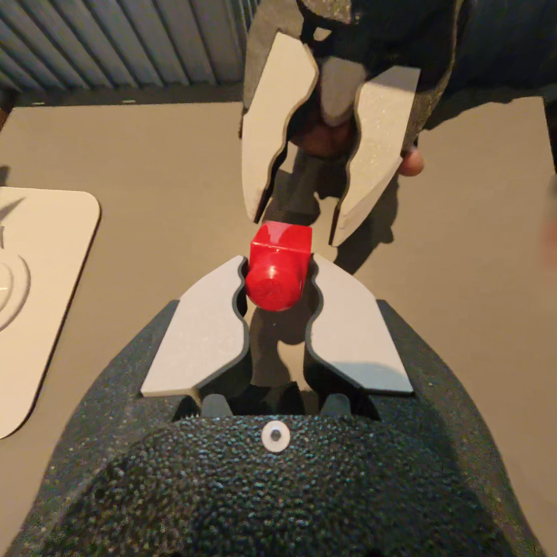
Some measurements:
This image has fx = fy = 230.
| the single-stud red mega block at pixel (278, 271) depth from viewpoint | 10.6 centimeters |
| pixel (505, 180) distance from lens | 20.0 centimeters |
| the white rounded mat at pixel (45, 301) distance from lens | 21.4 centimeters |
